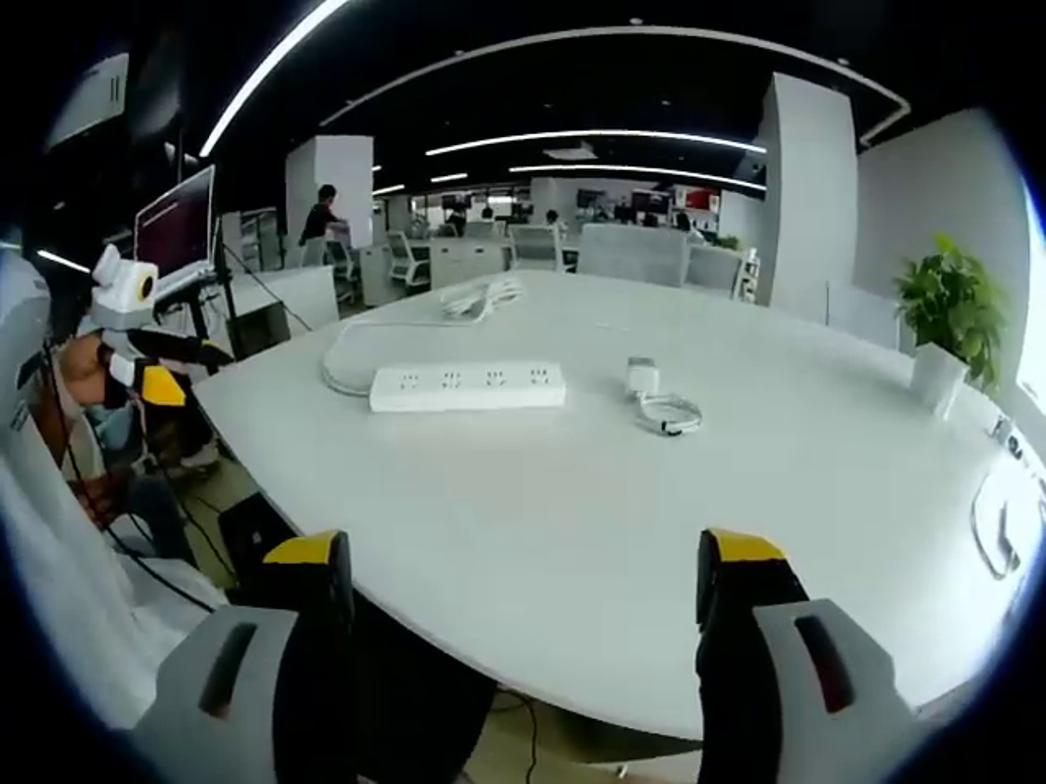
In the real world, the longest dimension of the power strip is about 0.202 meters.
